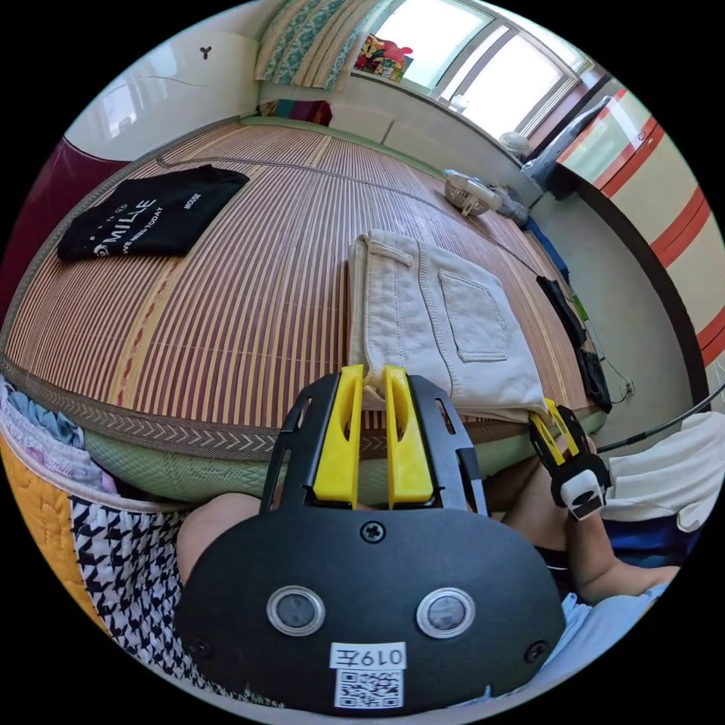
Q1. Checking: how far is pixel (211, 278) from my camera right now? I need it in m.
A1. Somewhere near 0.282 m.

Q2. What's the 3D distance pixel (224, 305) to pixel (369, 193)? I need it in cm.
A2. Looks like 64.3 cm.

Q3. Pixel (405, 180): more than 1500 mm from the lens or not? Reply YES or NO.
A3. NO

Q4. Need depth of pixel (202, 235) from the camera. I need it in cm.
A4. 30.6 cm, roughly.

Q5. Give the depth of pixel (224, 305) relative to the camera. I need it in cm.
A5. Pixel (224, 305) sits about 27.7 cm away.

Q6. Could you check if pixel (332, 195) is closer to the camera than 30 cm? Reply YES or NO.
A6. NO

